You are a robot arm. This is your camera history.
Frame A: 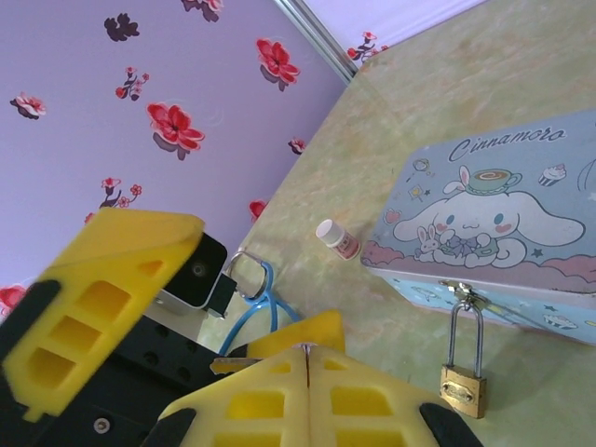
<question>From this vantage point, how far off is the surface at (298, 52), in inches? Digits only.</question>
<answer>32.6</answer>
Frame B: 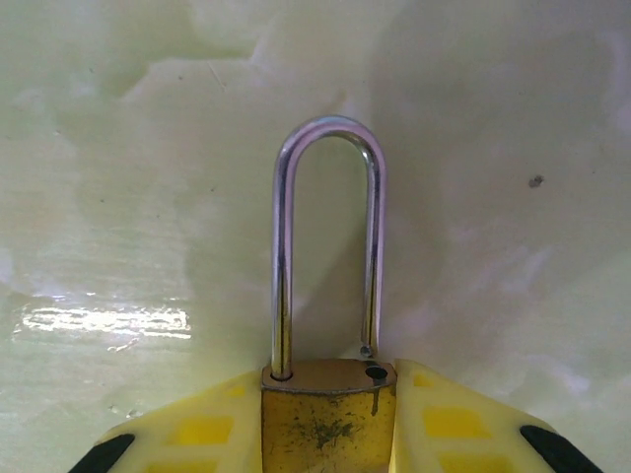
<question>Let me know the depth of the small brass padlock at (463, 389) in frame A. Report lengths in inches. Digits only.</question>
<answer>9.4</answer>
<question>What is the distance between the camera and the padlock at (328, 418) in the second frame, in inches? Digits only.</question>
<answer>3.0</answer>
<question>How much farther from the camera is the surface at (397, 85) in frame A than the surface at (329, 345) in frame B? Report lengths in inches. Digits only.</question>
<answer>21.0</answer>
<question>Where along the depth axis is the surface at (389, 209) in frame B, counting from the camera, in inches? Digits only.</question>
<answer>3.4</answer>
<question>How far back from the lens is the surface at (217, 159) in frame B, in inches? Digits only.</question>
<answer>3.1</answer>
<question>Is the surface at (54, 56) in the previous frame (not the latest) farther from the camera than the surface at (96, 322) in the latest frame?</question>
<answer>yes</answer>
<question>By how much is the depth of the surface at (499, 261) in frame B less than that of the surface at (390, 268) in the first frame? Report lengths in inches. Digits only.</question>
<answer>7.2</answer>
